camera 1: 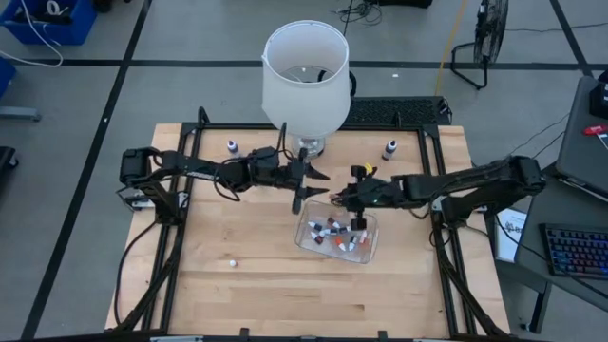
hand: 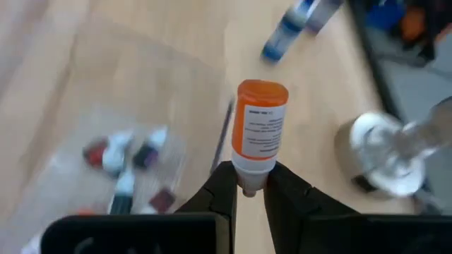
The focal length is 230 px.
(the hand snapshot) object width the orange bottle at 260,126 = 0.017 metres.
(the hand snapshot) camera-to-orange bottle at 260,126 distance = 0.073 metres.
